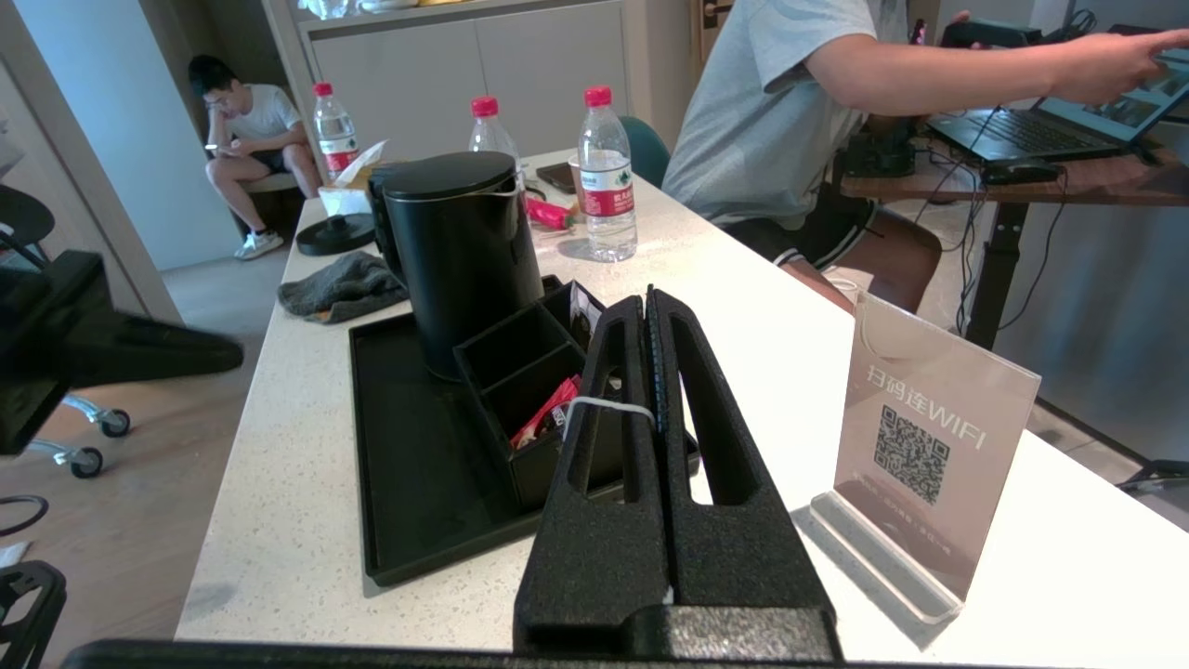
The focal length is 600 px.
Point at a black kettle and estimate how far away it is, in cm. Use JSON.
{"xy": [448, 203], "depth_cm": 48.5}
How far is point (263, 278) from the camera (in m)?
3.032
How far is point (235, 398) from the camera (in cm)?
212.0
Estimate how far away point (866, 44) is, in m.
0.857
